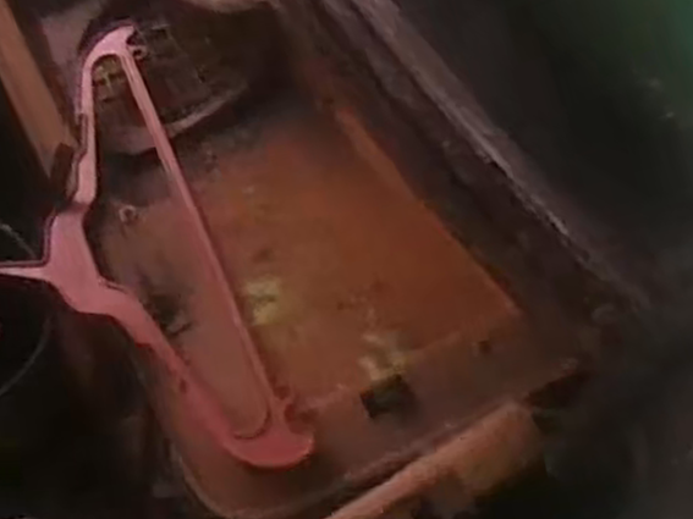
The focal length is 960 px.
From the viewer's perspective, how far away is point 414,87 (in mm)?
480

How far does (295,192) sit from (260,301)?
8.9 centimetres

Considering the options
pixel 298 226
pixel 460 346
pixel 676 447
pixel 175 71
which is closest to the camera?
pixel 676 447

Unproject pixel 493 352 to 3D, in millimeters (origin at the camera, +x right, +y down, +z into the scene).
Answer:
(91, 58, 602)

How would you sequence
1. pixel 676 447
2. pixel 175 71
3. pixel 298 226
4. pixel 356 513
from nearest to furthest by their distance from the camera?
pixel 676 447 < pixel 356 513 < pixel 298 226 < pixel 175 71

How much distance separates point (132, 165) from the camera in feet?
2.45

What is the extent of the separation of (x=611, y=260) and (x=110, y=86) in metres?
0.47

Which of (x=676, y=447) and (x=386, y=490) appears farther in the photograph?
(x=386, y=490)

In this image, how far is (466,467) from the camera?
46.8 cm

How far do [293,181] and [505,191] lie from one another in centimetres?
26.0

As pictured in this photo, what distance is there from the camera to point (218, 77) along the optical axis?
776 mm

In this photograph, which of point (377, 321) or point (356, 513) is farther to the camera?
point (377, 321)

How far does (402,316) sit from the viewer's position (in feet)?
2.05

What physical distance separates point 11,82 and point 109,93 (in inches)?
3.04

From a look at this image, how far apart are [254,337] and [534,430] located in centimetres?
22.5

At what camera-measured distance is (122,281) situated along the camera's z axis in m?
0.66

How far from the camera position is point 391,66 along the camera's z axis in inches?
19.14

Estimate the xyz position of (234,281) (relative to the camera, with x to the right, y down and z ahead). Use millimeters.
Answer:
(-77, 15, 654)

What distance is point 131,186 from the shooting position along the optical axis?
2.398ft

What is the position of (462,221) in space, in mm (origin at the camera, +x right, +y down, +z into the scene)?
(55, -18, 467)

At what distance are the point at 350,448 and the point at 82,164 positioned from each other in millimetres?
302

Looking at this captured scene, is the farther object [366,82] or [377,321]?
[377,321]

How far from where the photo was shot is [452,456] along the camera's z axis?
1.555 feet
